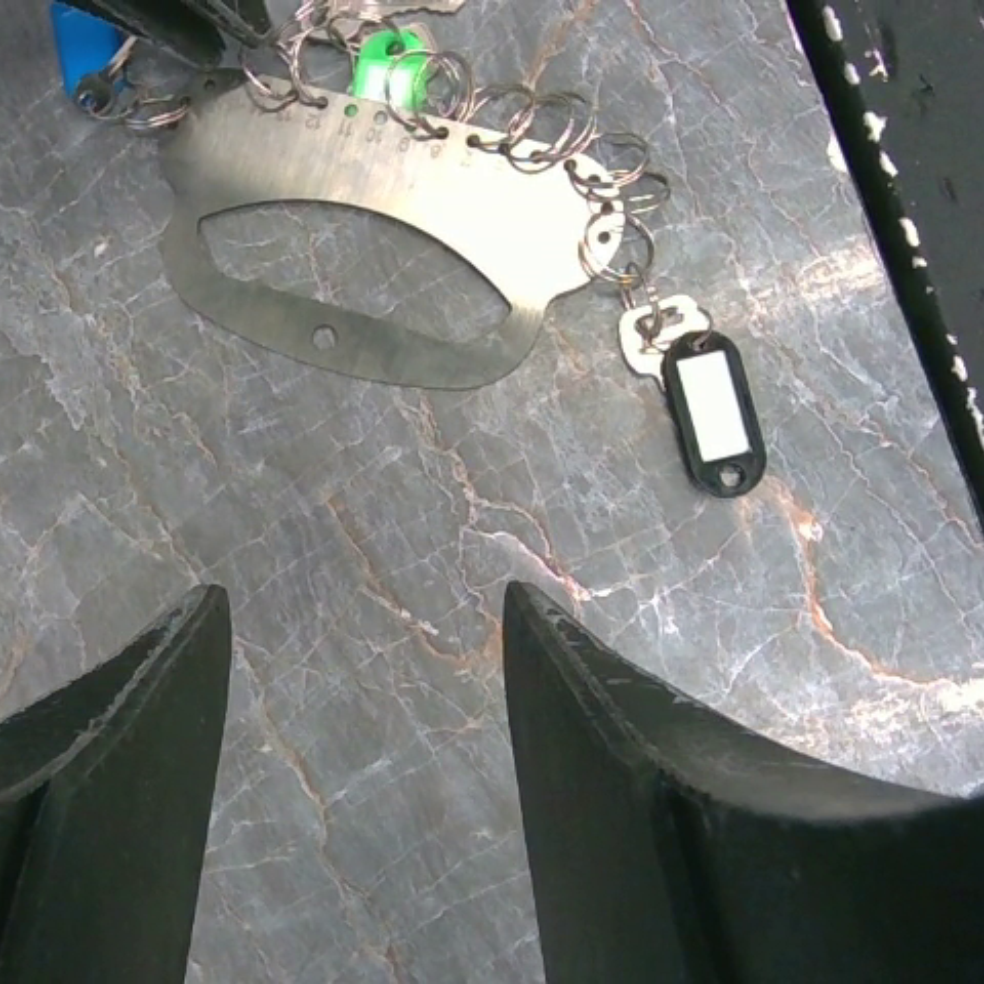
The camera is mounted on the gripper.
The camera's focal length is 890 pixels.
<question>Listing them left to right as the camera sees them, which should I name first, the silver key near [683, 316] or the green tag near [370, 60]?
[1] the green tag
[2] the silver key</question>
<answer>1</answer>
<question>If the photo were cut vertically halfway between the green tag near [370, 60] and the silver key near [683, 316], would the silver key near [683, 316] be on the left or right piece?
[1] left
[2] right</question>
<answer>2</answer>
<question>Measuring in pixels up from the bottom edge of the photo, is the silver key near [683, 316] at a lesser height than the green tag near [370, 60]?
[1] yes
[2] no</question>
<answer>1</answer>
